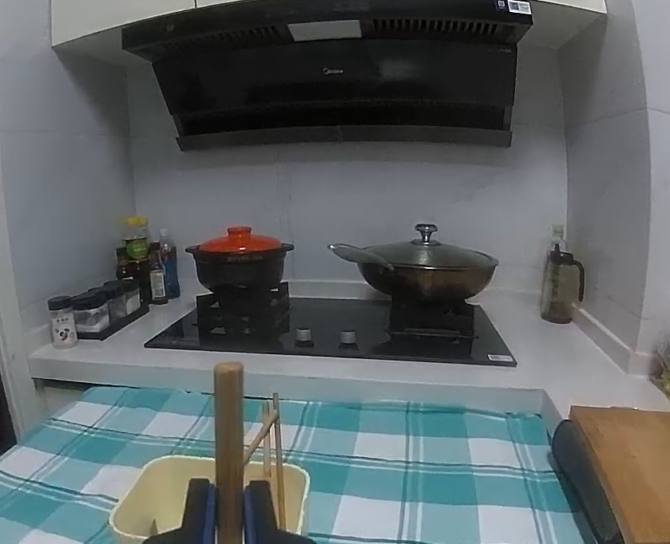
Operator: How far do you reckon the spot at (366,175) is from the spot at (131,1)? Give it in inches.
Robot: 29.2 inches
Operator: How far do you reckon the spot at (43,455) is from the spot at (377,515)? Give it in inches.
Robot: 20.1 inches
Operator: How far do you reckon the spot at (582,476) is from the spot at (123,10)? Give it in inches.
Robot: 47.7 inches
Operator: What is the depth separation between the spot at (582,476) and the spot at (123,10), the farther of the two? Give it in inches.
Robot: 15.7 inches
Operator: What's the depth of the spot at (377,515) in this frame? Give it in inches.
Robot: 21.0 inches
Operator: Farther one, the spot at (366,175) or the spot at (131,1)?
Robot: the spot at (366,175)
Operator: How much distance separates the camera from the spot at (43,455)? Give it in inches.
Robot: 24.3 inches
